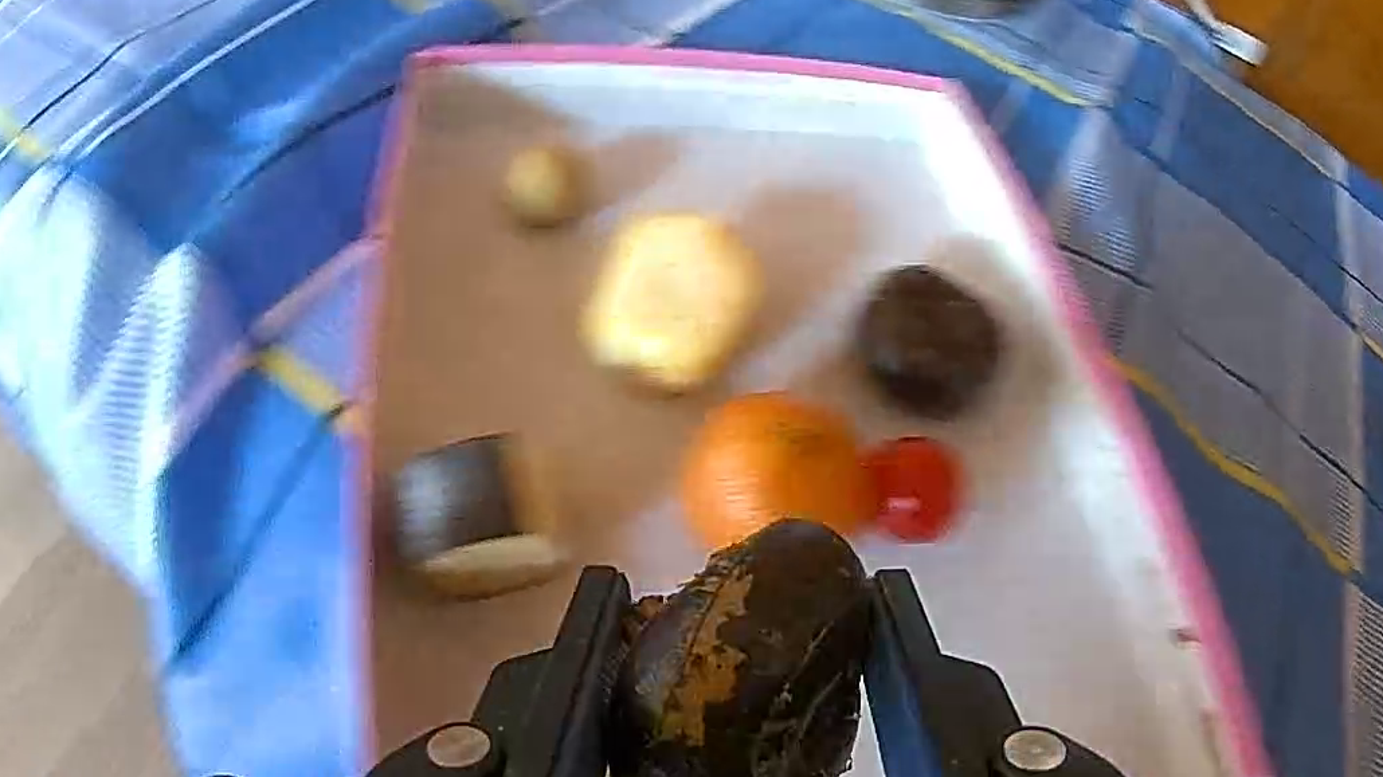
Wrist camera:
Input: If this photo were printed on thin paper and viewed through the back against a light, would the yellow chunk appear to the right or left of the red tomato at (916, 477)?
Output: right
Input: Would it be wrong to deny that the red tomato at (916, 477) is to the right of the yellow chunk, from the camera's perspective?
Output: yes
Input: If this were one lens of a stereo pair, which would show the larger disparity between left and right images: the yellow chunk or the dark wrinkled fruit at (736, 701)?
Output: the dark wrinkled fruit
